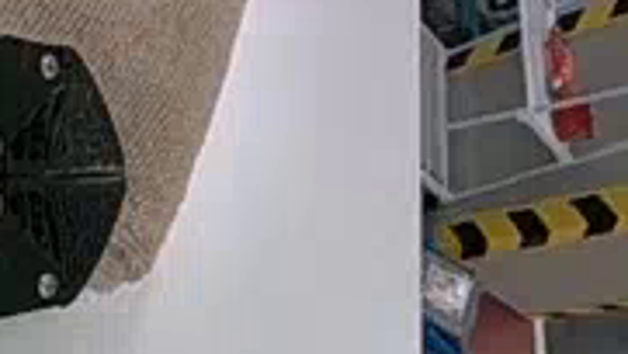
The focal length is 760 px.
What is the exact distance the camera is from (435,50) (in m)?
2.40

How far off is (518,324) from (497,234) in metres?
0.80

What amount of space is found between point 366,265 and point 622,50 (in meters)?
2.00

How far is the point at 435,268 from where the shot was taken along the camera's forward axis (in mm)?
2029

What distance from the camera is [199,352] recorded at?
267 mm

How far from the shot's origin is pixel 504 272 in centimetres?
237.9

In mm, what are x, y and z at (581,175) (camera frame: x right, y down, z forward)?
(736, -4, 2018)

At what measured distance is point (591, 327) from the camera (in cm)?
362.5

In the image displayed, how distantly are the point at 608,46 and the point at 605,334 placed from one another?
81.70 inches

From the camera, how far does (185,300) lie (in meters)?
0.27

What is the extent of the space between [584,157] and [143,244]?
74.81 inches

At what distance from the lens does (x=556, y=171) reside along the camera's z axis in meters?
2.05

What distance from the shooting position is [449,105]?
2415 mm

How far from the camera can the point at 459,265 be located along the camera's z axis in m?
2.10

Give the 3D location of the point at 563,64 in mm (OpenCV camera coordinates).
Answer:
(668, -301, 1960)

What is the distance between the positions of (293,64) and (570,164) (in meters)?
1.78

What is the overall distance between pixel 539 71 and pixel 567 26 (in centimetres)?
41.0

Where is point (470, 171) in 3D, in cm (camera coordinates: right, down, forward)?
(46.1, -1.5, 218.7)
